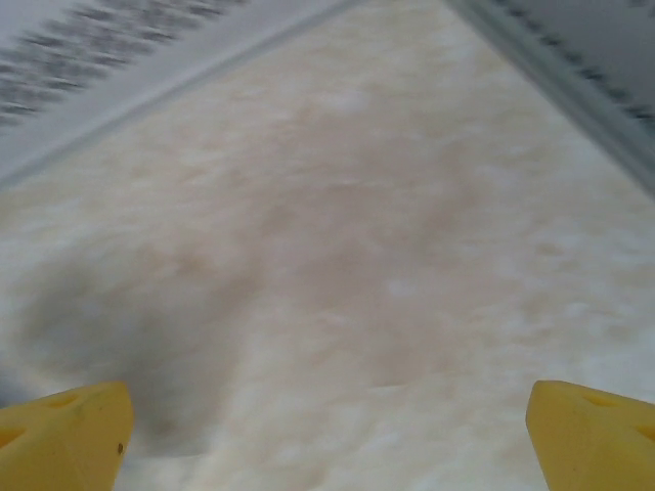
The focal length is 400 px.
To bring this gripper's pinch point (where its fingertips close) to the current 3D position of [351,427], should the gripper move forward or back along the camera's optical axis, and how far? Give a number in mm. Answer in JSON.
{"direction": "forward", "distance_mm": 171}

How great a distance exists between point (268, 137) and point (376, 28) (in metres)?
0.17

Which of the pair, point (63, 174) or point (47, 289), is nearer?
point (47, 289)

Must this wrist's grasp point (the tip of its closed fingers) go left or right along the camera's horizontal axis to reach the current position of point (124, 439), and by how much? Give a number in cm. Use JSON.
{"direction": "left", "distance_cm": 4.8}

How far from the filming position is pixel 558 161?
31.2 cm

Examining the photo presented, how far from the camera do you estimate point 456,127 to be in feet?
1.15

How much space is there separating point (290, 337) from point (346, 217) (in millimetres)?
108

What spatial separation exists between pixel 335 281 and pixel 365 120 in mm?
163

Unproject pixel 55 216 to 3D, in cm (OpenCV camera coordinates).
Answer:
(-29.2, -3.6, 42.8)

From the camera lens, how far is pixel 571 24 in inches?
14.25

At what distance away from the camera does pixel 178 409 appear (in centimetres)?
29.9

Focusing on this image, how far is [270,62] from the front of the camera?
0.45 metres

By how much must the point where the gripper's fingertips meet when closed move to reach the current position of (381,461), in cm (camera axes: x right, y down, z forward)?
(3.3, 9.8, 15.8)

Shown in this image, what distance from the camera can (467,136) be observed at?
0.34 m

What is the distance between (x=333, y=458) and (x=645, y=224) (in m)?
0.27

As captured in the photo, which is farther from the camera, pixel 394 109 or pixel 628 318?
pixel 394 109

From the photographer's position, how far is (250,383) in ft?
0.97

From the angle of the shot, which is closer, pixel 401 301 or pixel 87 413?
pixel 87 413

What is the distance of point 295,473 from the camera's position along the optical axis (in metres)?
0.26

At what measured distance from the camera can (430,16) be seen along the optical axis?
422mm

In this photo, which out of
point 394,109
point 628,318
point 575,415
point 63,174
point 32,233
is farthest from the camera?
point 63,174

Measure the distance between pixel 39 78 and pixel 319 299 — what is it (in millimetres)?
399

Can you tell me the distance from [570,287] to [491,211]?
77 mm

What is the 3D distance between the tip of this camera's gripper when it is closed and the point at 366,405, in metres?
0.19

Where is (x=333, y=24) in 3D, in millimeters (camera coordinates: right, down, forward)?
(6, -258, 456)

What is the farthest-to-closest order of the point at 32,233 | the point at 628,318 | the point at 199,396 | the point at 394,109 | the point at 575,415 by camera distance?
1. the point at 32,233
2. the point at 394,109
3. the point at 199,396
4. the point at 628,318
5. the point at 575,415

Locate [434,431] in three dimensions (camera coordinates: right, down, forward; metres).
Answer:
(0.067, 0.114, 0.252)
